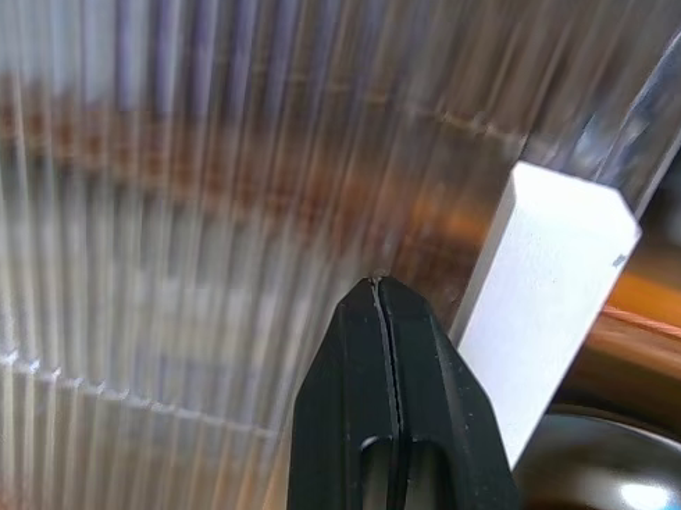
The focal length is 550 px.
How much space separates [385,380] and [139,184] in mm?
95

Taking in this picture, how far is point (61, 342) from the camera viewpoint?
17.9 cm

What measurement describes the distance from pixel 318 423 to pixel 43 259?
13.6cm

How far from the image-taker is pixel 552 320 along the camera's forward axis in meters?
0.09

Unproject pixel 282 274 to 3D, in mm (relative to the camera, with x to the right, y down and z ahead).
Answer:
(-15, 5, 138)

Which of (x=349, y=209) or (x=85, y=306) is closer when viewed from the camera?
(x=349, y=209)

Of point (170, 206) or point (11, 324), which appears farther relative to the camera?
point (11, 324)

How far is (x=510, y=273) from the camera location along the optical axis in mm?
92

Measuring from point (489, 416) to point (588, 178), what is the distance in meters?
0.06

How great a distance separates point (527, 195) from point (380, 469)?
5.0 cm

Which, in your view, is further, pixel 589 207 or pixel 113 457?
pixel 113 457

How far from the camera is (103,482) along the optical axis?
21.1cm

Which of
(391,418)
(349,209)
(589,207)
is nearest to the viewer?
(391,418)

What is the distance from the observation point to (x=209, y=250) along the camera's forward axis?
0.14 metres

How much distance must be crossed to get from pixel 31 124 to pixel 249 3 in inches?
2.89

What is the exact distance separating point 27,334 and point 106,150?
0.267ft

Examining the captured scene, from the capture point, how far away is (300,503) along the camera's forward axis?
64mm

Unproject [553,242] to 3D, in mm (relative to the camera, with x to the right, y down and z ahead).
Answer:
(34, -2, 89)

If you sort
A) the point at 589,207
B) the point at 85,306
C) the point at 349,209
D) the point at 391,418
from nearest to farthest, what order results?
the point at 391,418 → the point at 589,207 → the point at 349,209 → the point at 85,306

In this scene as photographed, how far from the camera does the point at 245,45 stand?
12.0 cm

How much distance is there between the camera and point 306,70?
11.5 cm

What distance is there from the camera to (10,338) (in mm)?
182

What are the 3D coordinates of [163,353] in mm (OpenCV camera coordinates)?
(-56, 31, 172)
